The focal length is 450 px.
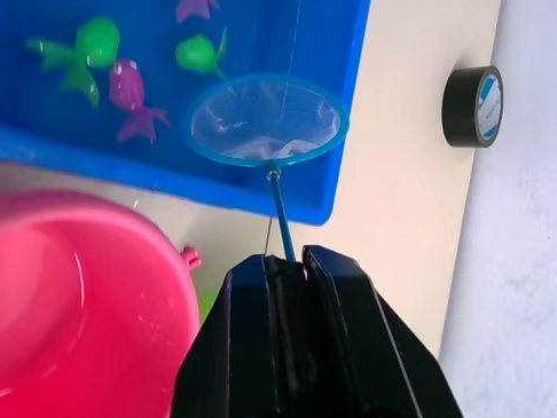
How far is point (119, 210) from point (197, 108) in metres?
0.06

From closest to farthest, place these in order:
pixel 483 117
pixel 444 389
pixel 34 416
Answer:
pixel 444 389, pixel 34 416, pixel 483 117

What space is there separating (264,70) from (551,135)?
461mm

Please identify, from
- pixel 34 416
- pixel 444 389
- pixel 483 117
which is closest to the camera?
pixel 444 389

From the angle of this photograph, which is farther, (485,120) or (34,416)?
(485,120)

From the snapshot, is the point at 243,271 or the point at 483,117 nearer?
the point at 243,271

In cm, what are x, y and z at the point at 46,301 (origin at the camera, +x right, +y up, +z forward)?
(-10.5, -4.2, 19.6)

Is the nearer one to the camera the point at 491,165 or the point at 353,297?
the point at 353,297

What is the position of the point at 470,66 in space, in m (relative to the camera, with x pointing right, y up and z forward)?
(0.231, 0.171, 0.556)

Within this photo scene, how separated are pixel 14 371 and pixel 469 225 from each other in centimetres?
58.0

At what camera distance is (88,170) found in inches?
6.03

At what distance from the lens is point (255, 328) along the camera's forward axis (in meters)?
0.06

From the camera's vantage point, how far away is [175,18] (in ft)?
0.76

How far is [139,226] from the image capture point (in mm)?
156

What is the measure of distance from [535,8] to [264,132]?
56.7cm

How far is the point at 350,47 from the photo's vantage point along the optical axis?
9.55 inches

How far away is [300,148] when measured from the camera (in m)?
0.19

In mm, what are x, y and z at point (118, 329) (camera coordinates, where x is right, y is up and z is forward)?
(-71, -53, 194)

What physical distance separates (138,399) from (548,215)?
0.56 metres

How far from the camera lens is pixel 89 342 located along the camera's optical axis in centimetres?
19.9

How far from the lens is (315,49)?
254 millimetres

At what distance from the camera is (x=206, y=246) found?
26.8 cm

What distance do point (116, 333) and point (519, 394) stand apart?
0.57 metres
